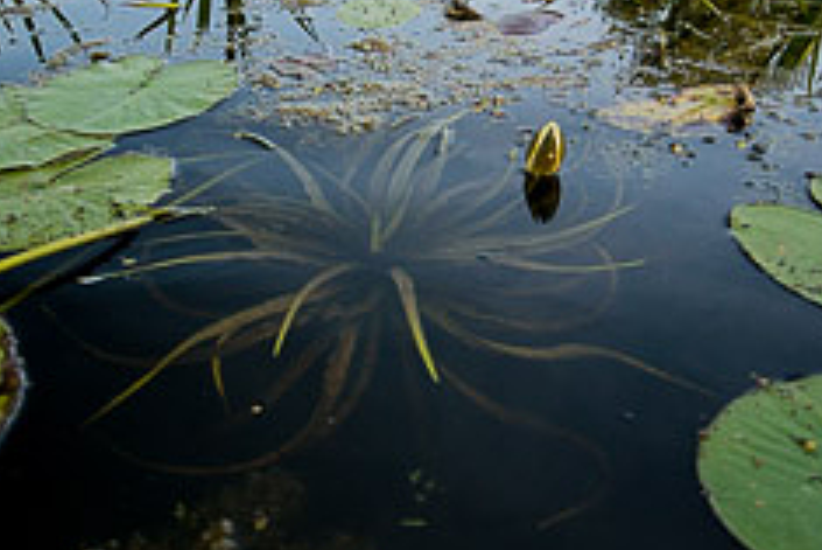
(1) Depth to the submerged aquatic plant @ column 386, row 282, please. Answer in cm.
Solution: It's about 63.3 cm away.
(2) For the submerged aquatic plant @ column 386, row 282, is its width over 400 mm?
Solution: No.
